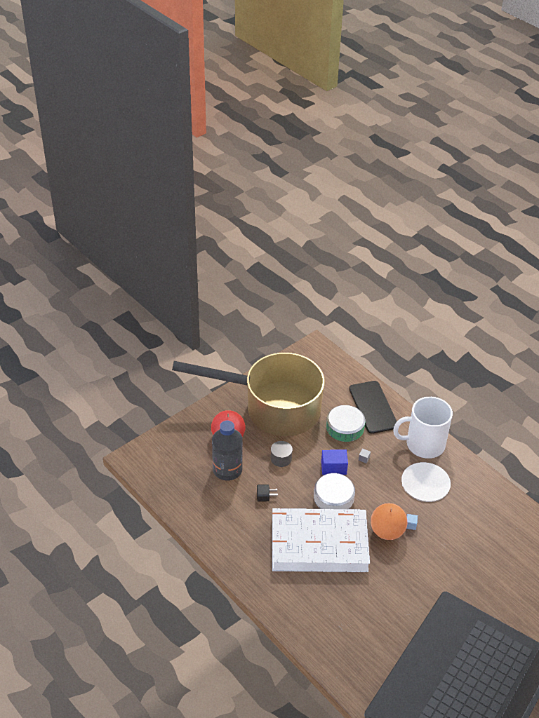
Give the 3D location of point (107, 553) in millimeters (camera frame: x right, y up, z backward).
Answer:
(-451, -543, -2932)

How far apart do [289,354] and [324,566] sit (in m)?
0.523

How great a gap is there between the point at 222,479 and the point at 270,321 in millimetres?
1430

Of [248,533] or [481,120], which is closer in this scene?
[248,533]

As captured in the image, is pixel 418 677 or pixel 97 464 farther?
pixel 97 464

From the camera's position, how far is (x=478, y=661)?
76.29 inches

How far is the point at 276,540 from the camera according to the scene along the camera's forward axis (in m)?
2.095

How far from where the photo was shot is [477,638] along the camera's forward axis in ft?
6.472

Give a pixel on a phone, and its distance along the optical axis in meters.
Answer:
(373, 407), 2.385 meters

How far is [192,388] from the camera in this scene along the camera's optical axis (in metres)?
3.381

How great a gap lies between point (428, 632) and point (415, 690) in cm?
12.4

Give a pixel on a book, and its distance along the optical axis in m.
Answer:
(320,540), 2.098 m

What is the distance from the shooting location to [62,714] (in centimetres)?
259.8

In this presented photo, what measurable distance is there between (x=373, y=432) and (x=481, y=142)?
2.425m

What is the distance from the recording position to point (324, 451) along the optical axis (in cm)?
225.0

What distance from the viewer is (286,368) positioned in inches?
94.87

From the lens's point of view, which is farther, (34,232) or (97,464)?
(34,232)

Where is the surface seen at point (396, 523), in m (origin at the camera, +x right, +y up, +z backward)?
(0.254, -0.328, -2.096)

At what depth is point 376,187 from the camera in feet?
13.678
